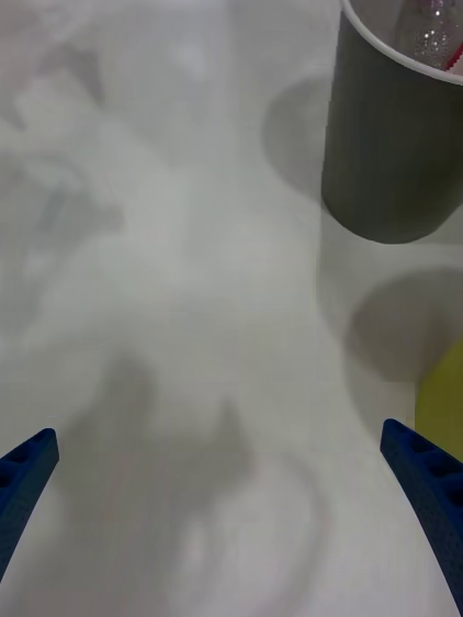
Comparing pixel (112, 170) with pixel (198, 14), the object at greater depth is pixel (198, 14).
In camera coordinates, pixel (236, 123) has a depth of 57.0 centimetres.
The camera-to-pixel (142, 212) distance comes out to 51.5 centimetres.
